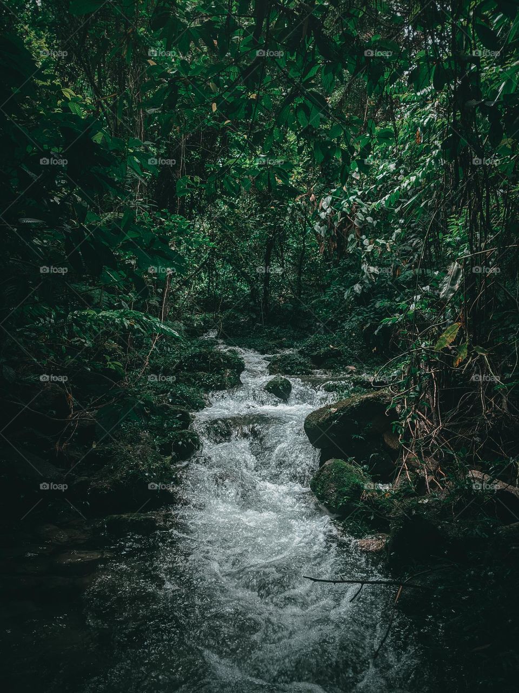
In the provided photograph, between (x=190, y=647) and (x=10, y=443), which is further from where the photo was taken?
(x=10, y=443)

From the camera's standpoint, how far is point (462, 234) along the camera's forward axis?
4879mm

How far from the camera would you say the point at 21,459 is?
4.89 metres

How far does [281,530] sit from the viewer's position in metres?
5.21

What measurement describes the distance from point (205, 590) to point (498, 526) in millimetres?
2829

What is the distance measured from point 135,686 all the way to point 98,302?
11.8 feet

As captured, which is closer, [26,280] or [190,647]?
[26,280]

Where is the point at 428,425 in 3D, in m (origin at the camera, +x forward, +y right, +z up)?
(4.84, 2.03, -0.94)

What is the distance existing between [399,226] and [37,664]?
7.07 metres

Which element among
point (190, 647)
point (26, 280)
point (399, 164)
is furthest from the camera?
point (399, 164)

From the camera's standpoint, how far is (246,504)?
5.99 meters

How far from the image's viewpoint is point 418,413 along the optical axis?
16.1ft

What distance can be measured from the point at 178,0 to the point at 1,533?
17.1ft

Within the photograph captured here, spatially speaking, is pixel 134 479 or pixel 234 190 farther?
pixel 134 479

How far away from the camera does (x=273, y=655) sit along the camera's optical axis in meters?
3.15

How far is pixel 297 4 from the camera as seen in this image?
1.97 meters

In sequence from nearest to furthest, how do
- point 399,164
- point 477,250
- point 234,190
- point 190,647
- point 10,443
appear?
point 234,190
point 190,647
point 477,250
point 10,443
point 399,164

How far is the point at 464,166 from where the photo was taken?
7.86 feet

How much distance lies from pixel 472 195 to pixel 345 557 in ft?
12.7

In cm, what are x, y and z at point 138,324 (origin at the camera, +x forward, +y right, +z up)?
(495, -149, 27)

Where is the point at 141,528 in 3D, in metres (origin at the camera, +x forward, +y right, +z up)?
(4.85, -1.41, -2.19)

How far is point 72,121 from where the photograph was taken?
1.57 meters

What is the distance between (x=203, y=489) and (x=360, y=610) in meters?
3.09
